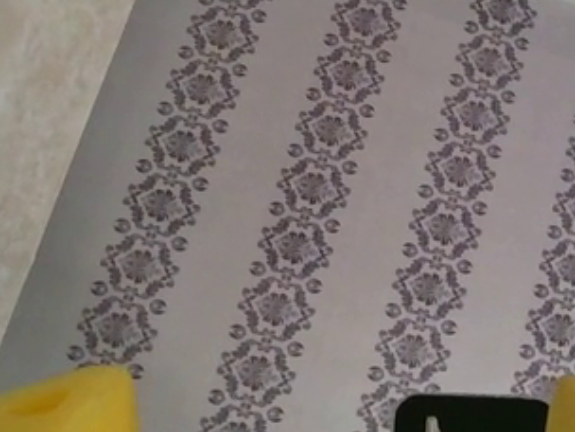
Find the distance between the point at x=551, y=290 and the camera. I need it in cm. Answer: 72.0 cm.
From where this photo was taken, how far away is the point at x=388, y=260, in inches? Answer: 28.2 in.
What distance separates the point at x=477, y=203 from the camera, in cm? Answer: 72.7 cm.
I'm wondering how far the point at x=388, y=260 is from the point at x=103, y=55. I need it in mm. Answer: 321 mm.
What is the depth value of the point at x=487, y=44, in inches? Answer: 29.3 in.
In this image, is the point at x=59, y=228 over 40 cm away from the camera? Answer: Yes.
